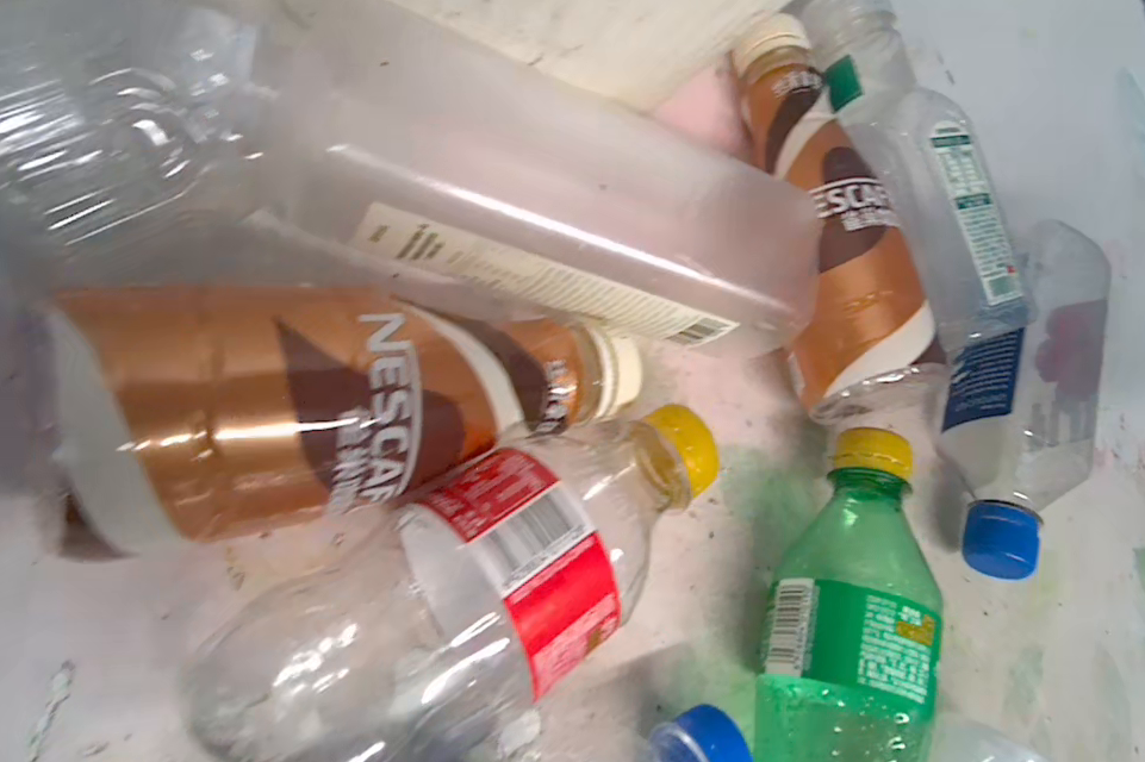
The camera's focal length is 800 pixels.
how long is the brown Nescafe bottle at (x=249, y=406) actually, not in the image
about 16.1 cm

How much distance separates the camera from the green bottle at (x=845, y=694)?
about 26.1 cm

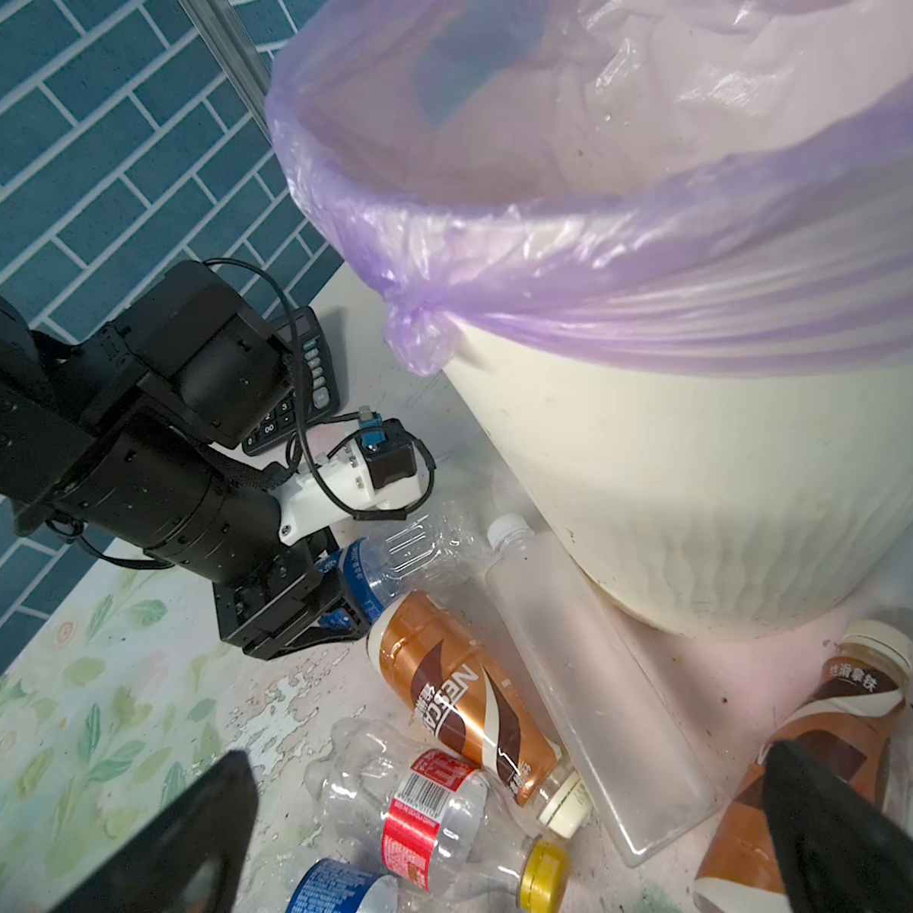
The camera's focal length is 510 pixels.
How much distance separates the camera from the blue label at (x=335, y=885)?
about 28.6 cm

